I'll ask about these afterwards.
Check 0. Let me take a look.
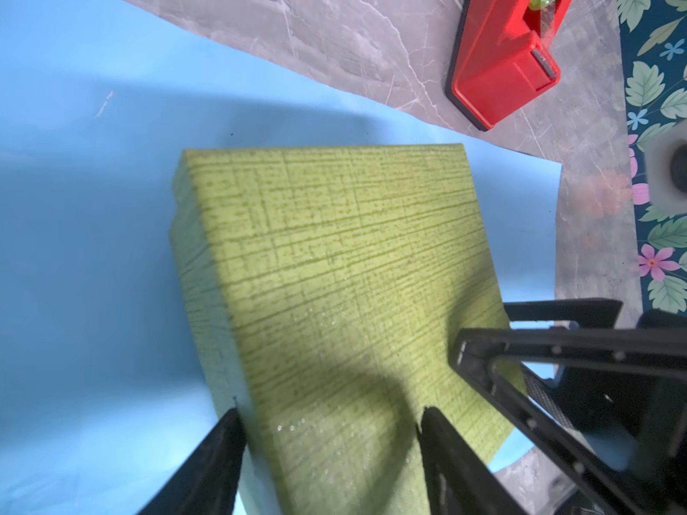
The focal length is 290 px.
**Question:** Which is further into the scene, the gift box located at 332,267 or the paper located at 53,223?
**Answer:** the paper

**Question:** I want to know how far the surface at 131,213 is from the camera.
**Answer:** 13.2 centimetres

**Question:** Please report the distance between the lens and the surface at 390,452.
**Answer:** 9.3 centimetres

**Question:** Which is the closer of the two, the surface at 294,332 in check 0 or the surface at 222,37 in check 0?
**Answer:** the surface at 294,332 in check 0

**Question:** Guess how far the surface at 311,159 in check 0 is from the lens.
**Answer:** 9.0 centimetres

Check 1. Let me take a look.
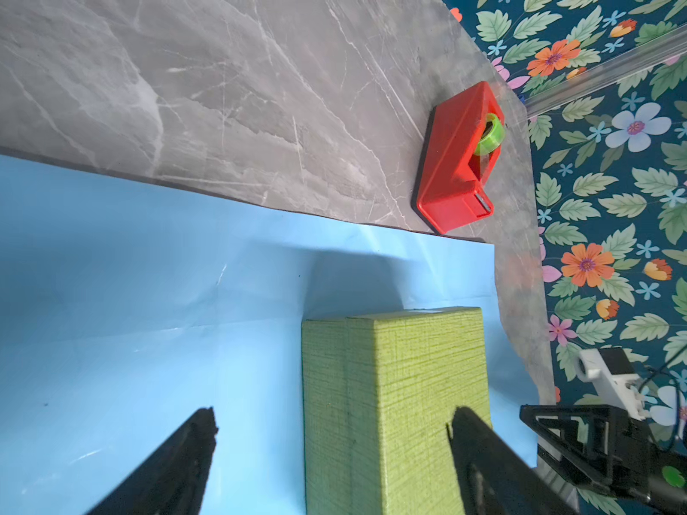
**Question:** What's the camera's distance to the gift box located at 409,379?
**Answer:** 16.7 centimetres

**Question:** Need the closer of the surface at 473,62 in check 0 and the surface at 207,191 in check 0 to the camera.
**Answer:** the surface at 207,191 in check 0

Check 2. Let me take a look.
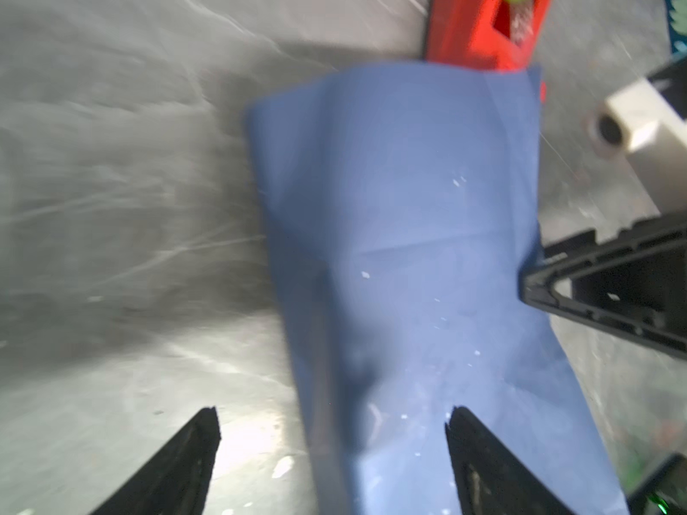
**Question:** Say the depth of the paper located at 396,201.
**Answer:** 12.6 centimetres

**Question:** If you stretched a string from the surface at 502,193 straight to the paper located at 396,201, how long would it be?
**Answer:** 6.3 centimetres

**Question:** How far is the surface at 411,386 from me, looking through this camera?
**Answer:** 12.6 centimetres

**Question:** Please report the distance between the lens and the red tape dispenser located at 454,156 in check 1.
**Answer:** 31.3 centimetres

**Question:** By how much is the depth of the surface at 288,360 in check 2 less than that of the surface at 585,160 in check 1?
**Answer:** 47.1 centimetres

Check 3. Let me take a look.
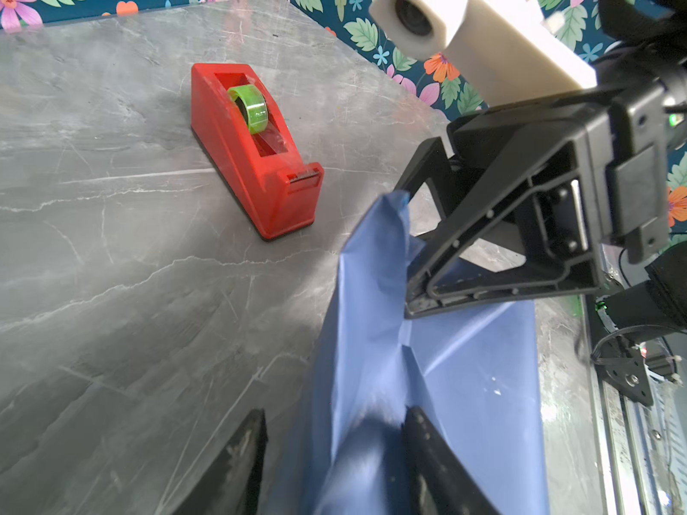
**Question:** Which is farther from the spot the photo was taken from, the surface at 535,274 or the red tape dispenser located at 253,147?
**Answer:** the red tape dispenser located at 253,147

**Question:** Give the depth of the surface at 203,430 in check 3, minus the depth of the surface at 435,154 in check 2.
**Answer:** 4.7 centimetres

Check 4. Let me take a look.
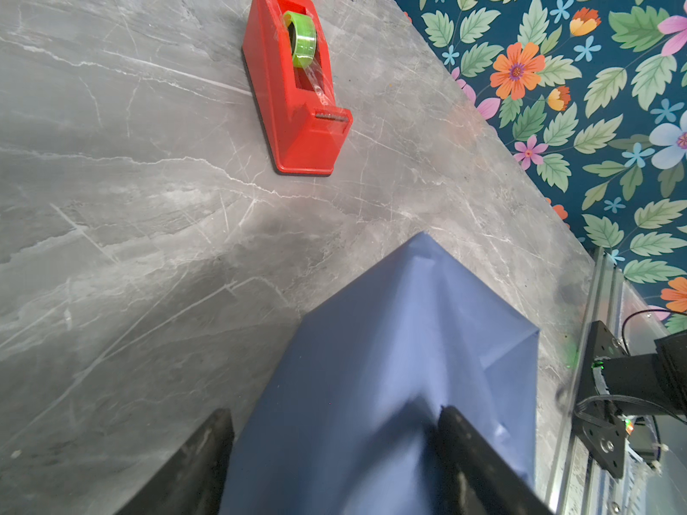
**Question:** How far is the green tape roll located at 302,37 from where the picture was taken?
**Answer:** 24.9 centimetres

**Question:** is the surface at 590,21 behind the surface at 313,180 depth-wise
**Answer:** yes

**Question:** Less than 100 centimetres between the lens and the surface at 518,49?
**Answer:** yes

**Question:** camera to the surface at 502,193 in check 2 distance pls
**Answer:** 15.0 centimetres

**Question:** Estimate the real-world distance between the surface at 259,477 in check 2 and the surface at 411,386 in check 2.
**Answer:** 11.5 centimetres

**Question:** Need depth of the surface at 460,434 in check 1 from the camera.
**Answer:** 8.4 centimetres

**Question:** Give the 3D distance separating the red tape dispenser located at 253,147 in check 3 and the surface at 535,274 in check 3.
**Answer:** 22.2 centimetres

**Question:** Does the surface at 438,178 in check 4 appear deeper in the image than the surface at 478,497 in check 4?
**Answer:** yes

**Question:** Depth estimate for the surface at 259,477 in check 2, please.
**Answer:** 16.9 centimetres

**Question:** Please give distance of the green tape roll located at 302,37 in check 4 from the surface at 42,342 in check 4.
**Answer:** 27.2 centimetres

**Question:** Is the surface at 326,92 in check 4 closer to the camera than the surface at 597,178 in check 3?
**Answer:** no

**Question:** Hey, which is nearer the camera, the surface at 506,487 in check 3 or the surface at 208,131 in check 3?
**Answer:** the surface at 506,487 in check 3

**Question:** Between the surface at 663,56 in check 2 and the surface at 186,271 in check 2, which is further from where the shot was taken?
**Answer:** the surface at 663,56 in check 2

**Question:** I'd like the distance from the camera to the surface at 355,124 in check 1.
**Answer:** 27.5 centimetres

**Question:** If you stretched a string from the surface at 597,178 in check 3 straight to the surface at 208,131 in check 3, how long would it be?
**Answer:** 28.8 centimetres

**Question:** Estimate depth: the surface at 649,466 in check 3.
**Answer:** 31.1 centimetres

